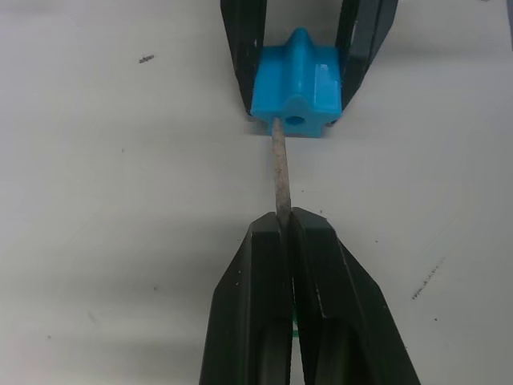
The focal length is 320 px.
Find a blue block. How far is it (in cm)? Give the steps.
Position in the image: (298, 90)
Opposite edges: (293, 134), (306, 32)
Span in the image = √((306 − 293)² + (134 − 32)²) = 103 px
Physical span ≈ 3.8 cm
Depth = focal length × physical span / span in the image = 320 × 3.8 / 103 = 11.8 cm
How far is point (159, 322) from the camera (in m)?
0.12
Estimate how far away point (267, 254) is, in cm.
6.9
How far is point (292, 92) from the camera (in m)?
0.11
